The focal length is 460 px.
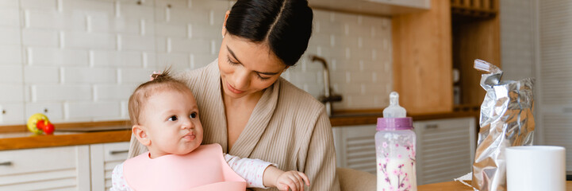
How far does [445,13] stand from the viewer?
143 inches

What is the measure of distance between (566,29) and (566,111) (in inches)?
30.1

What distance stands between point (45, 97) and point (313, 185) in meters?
1.72

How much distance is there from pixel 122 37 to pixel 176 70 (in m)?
0.38

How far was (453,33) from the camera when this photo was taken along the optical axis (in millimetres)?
4305

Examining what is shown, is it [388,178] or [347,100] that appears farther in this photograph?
[347,100]

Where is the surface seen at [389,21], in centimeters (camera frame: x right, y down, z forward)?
(91, -65, 407)

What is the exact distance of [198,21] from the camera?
9.89 feet

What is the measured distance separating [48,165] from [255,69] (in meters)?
1.30

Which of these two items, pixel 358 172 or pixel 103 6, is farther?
pixel 103 6

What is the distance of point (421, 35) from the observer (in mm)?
3812

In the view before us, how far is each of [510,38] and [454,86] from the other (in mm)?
996

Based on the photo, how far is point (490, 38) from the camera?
13.1ft

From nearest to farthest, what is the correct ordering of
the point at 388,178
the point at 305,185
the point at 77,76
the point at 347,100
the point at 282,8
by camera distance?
1. the point at 388,178
2. the point at 282,8
3. the point at 305,185
4. the point at 77,76
5. the point at 347,100

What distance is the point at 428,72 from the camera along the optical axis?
3773mm

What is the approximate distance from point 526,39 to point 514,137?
13.8 ft

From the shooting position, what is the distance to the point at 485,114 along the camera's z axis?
1.04 m

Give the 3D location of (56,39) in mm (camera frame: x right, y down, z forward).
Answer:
(-1259, -307, 2539)

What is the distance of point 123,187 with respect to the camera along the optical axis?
1.46 m

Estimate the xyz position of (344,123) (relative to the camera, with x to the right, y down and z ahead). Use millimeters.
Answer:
(374, 179, 2943)

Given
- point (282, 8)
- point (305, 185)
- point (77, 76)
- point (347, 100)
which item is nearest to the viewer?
point (282, 8)

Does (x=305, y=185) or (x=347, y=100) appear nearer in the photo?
(x=305, y=185)

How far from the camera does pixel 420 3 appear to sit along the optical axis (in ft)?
12.1
